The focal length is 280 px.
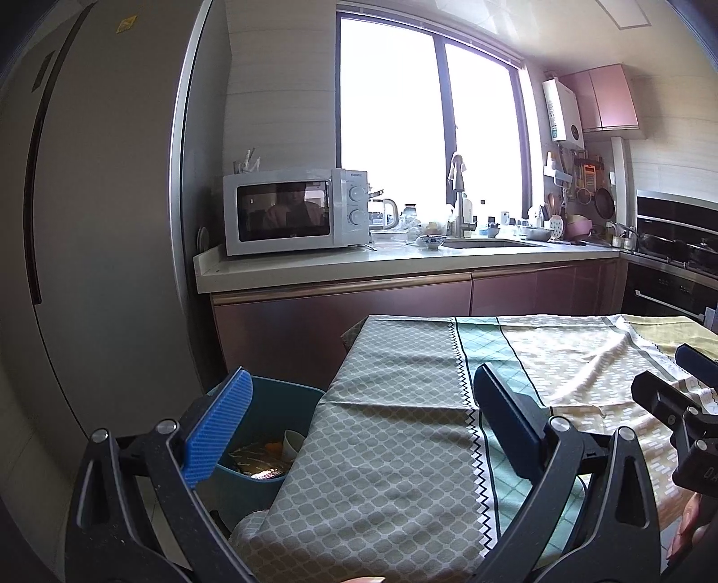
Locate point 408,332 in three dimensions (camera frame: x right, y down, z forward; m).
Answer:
(0.077, 0.072, 0.458)

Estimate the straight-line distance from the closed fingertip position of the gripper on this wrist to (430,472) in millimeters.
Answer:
142

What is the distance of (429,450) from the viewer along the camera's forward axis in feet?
0.700

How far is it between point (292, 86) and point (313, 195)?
0.694 metres

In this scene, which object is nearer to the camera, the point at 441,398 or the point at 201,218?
the point at 441,398

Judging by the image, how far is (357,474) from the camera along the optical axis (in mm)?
189

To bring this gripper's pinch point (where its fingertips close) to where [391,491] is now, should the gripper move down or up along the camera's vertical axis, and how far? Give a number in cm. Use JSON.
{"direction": "down", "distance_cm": 12.1}

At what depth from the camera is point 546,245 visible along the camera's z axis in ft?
3.860

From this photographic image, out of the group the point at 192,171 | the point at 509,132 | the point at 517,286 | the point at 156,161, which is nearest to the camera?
the point at 156,161

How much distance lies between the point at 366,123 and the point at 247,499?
1512 millimetres

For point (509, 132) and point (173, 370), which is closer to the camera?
point (173, 370)

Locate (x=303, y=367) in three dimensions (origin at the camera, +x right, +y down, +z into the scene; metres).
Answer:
(-0.155, 0.204, 0.691)

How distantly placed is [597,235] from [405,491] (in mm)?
2309

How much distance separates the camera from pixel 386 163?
1.332 m

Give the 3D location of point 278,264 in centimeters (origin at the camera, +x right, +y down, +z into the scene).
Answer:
(-20.6, -6.3, 66.1)

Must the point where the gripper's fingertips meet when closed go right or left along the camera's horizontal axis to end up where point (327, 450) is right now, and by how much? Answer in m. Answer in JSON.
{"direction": "left", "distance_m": 0.031}

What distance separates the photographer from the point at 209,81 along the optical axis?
0.573 metres

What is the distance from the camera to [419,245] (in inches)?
36.74

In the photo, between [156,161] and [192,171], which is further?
[192,171]

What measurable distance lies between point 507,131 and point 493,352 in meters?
1.875

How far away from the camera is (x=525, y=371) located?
32.2 centimetres

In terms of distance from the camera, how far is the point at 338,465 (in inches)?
7.80

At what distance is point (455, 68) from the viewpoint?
51.03 inches

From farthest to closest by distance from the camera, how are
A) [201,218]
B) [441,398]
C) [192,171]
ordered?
1. [201,218]
2. [192,171]
3. [441,398]

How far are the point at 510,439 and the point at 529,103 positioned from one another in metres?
2.314

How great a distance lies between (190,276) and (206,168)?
386 mm

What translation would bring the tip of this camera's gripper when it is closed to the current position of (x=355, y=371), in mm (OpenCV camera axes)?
(-9, 70, 215)
